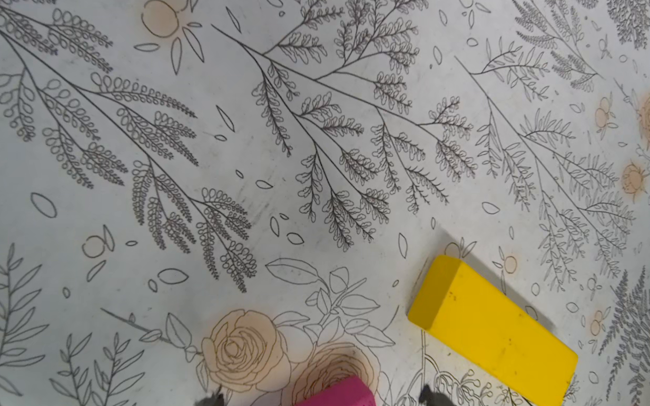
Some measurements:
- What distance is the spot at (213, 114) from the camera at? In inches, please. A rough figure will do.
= 5
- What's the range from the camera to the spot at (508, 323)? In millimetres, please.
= 151
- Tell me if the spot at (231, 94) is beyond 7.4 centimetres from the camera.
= yes
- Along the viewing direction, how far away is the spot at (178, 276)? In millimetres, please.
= 111
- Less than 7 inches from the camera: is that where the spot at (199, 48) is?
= yes
